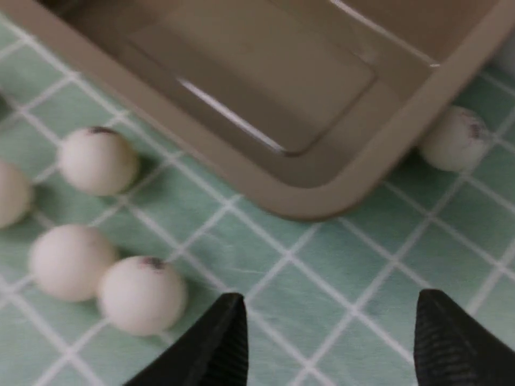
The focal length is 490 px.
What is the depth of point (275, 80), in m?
0.33
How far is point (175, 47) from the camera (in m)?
0.34
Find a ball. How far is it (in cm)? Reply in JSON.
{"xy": [142, 290], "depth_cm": 23.9}
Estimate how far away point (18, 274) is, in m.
0.26
